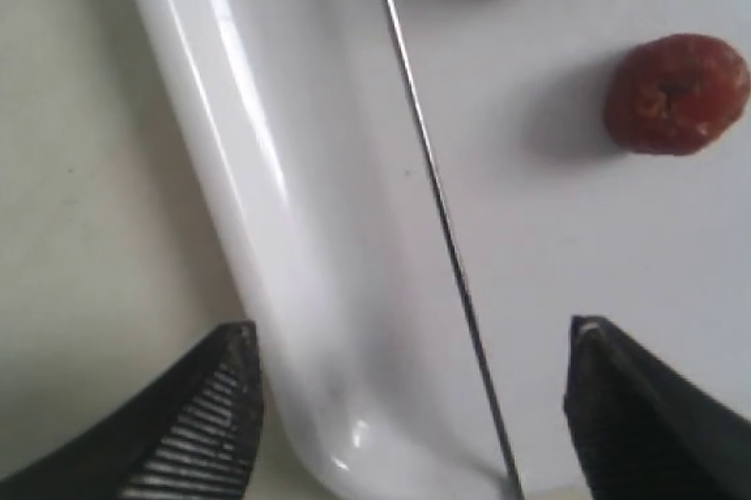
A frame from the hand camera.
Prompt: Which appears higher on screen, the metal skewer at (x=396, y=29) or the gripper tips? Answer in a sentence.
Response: The metal skewer at (x=396, y=29) is higher in the image.

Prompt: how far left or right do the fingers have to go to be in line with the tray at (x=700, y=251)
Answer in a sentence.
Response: The arm's lateral step to align the jaws with the tray at (x=700, y=251) is 0.067 metres to the right.

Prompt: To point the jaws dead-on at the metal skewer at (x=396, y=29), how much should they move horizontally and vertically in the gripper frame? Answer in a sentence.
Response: The sideways and vertical offset from the gripper's axis to the metal skewer at (x=396, y=29) is 0.004 metres to the left and 0.057 metres up.

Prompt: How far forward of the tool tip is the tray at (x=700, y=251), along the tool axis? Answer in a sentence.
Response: The axial distance from the jaws to the tray at (x=700, y=251) is 0.036 metres.

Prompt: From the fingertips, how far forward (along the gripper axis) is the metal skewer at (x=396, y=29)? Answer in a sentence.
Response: Depth-wise, along the approach, the metal skewer at (x=396, y=29) lies in front of the fingers by 0.042 metres.

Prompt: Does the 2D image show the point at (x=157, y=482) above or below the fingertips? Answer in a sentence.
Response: In the 2D image, the point at (x=157, y=482) is below the fingertips.

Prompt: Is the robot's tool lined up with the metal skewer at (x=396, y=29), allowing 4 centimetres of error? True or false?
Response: false

